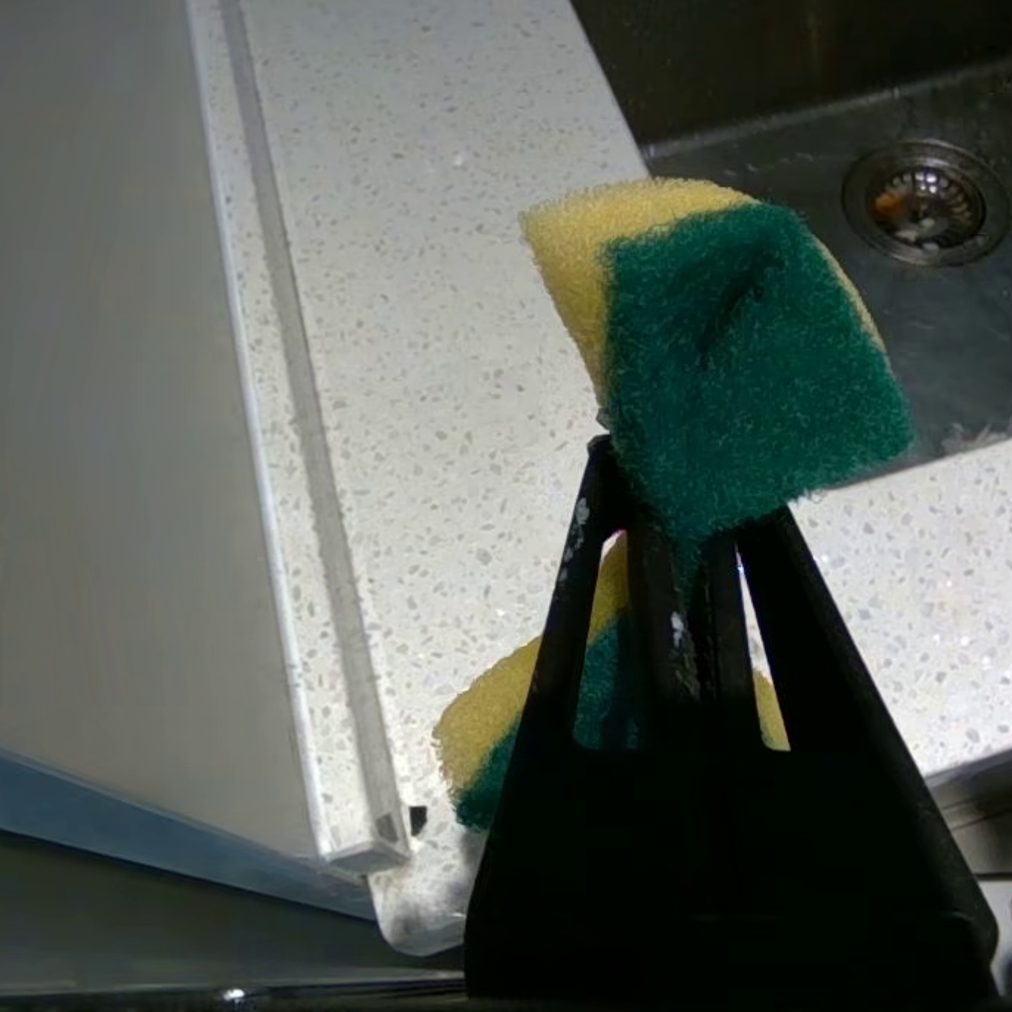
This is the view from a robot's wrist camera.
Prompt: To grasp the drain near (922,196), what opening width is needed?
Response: Approx. 4.5in.

